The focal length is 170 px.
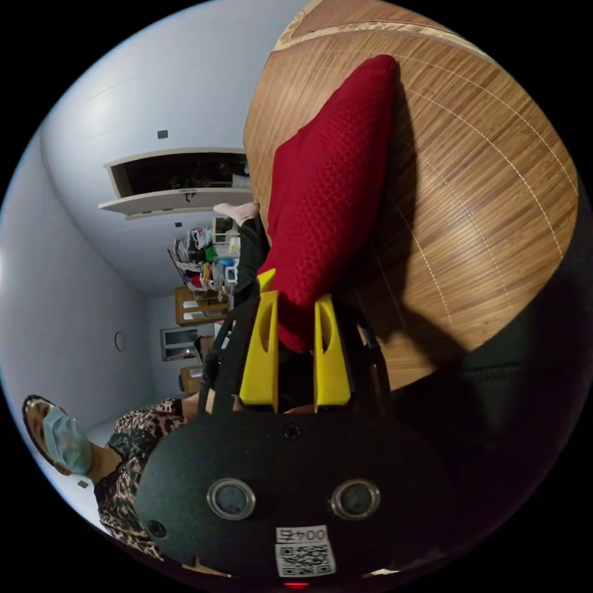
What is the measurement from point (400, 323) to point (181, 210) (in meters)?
2.935

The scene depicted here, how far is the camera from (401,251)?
19.1 centimetres

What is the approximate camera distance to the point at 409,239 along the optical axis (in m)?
0.177

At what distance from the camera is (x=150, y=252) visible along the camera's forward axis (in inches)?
102.85

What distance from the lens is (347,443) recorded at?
4.1 centimetres

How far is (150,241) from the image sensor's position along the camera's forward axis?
2366mm

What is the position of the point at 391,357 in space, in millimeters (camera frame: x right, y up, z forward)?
(140, -86, 225)

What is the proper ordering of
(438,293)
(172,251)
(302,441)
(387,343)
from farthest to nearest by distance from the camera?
1. (172,251)
2. (387,343)
3. (438,293)
4. (302,441)

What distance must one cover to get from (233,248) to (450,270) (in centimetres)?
274.9

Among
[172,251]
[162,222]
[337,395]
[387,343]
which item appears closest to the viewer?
[337,395]

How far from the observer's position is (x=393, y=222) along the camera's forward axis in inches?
7.57

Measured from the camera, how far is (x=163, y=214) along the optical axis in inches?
75.90

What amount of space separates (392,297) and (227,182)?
3.840 meters

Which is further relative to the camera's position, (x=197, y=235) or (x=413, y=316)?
(x=197, y=235)

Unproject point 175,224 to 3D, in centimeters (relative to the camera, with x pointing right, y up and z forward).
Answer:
(-204.0, 125.1, 225.7)

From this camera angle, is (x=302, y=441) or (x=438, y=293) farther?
(x=438, y=293)

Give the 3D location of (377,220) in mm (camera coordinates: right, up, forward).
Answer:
(107, 107, 203)

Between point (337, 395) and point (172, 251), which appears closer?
point (337, 395)

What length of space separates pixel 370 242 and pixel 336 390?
227 mm

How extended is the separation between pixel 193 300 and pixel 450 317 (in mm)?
4919

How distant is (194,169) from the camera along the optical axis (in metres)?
2.329

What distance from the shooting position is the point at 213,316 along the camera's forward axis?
4.483 meters

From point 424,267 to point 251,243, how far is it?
0.650 metres
